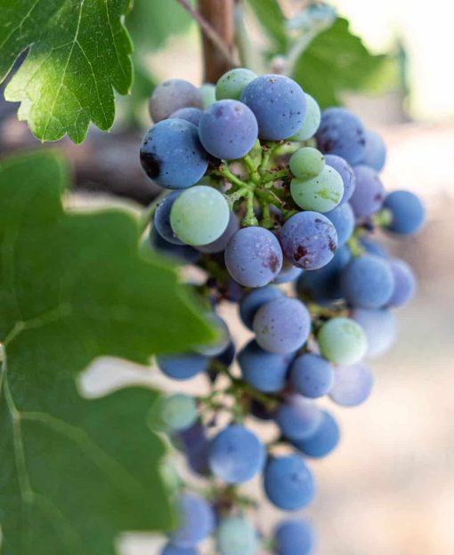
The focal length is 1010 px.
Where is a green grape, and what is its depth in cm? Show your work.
Pixel: (199, 215)
Edges: (181, 239), (217, 190)
Apparent span = √((217 − 181)² + (239 − 190)²) = 61 px
Real span ≈ 1.1 cm
Depth = focal length × real span ÷ apparent span = 1010 × 1.1 ÷ 61 = 18.2 cm
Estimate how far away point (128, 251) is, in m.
0.172
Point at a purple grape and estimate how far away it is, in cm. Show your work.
Pixel: (276, 106)
Edges: (260, 76), (292, 134)
Apparent span = √((292 − 260)² + (134 − 76)²) = 66 px
Real span ≈ 1.3 cm
Depth = focal length × real span ÷ apparent span = 1010 × 1.3 ÷ 66 = 19.9 cm
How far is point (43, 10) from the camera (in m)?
0.213
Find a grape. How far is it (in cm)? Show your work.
Pixel: (174, 154)
Edges: (159, 122), (188, 186)
Apparent span = √((188 − 159)² + (186 − 122)²) = 70 px
Real span ≈ 1.4 cm
Depth = focal length × real span ÷ apparent span = 1010 × 1.4 ÷ 70 = 20.2 cm
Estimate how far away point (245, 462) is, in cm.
23.7
